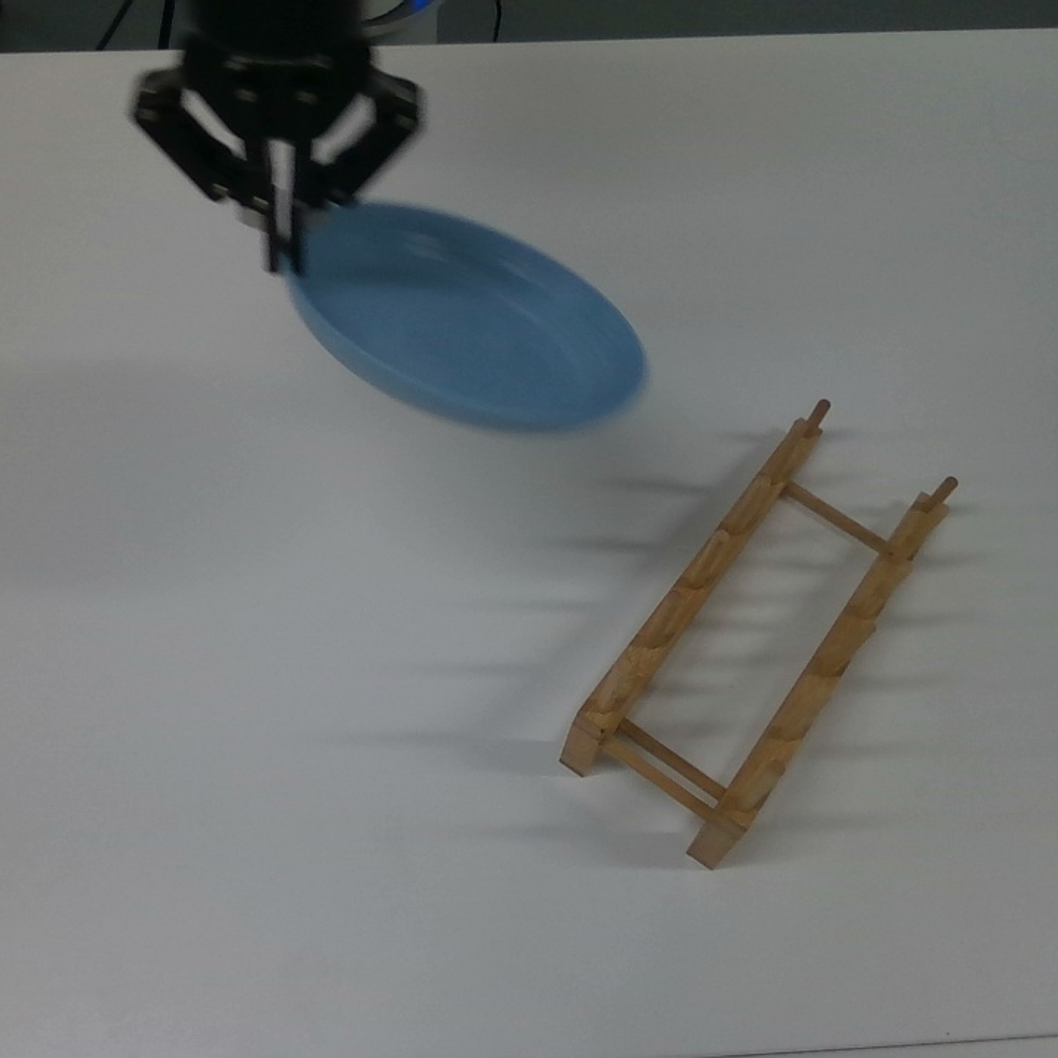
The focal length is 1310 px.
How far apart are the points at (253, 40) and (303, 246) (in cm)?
12.2
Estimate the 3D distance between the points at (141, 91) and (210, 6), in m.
0.066
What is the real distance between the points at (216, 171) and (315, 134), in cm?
5.1
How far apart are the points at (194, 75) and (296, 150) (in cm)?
5.2
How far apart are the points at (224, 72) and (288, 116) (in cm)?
3.3
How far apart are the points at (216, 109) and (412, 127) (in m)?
0.085
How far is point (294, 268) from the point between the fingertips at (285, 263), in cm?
1.4
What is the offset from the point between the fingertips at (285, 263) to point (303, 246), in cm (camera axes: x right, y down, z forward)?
1.1, -0.5, -1.7
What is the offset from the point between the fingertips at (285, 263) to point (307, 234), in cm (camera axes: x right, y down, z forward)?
1.3, -1.0, -2.0
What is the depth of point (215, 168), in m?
0.586
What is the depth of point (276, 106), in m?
0.565
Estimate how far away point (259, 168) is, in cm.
58.1
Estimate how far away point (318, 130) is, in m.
0.568
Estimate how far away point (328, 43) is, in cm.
52.4
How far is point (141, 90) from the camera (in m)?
0.562
